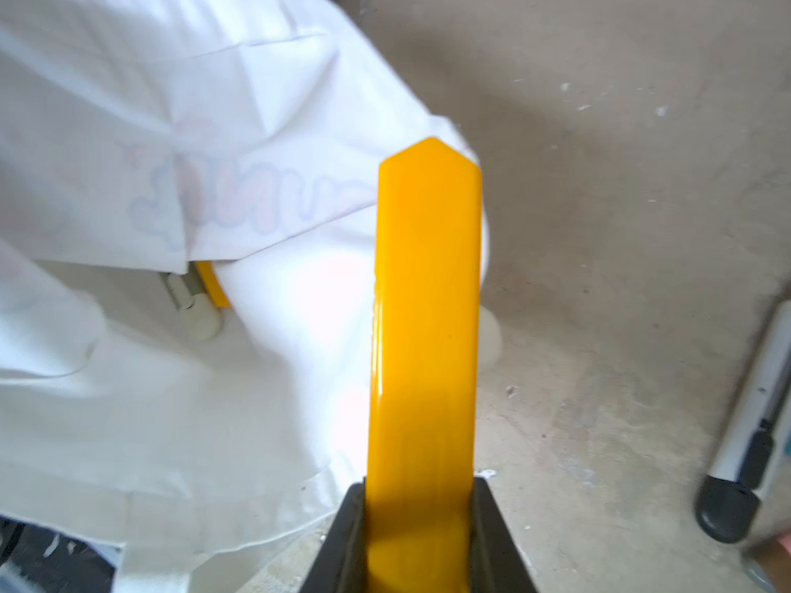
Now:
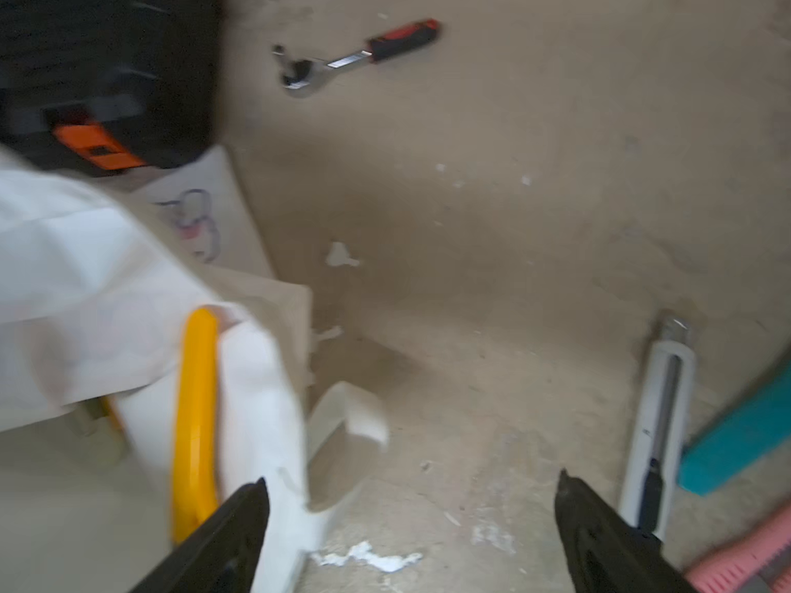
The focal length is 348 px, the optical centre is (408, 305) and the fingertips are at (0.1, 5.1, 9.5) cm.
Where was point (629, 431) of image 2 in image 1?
[737, 388]
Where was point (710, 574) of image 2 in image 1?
out of view
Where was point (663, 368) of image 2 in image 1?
out of view
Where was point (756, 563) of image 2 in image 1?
out of view
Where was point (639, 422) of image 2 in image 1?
[753, 381]
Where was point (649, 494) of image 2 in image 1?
[755, 452]
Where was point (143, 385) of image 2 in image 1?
[245, 262]
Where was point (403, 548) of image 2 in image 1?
[478, 463]
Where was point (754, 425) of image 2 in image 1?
out of view
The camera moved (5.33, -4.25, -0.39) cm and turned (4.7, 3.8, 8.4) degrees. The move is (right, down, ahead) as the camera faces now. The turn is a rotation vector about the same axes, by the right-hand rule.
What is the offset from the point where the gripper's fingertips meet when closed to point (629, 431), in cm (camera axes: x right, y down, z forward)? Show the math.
Match in image 1: (737, 388)
Lens distortion: small
With the camera's turn undone = (737, 388) rotated by (-4.7, -3.8, -8.4) degrees = (711, 367)
Parallax in x = 711 - 629 = 82 px
Pixels from centre = 711 - 408 = 303 px
Depth = (focal length · move right - pixels from centre · move ahead) / parallax = (348 · 5.33 - 303 · (-0.39)) / 82 = (1854.84 - (-118.17)) / 82 = 1973.01 / 82 = 24.1 cm
Right of the camera ≈ 15.4 cm
Down from the camera ≈ 8.1 cm
Offset = (right, down, depth) - fingertips = (15.4, 8.1, 24.1) - (0.1, 5.1, 9.5) = (15.3, 3.0, 14.6) cm
Would closing now pinch that exact spot? no
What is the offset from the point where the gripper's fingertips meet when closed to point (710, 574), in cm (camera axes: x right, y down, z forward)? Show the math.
Match in image 1: out of view, so can't triangulate
Depth ≈ 21.4 cm
Right of the camera ≈ 18.6 cm
Down from the camera ≈ 15.5 cm
Offset = (right, down, depth) - fingertips = (18.6, 15.5, 21.4) - (0.1, 5.1, 9.5) = (18.5, 10.4, 11.9) cm
Would closing now pinch that exact spot? no
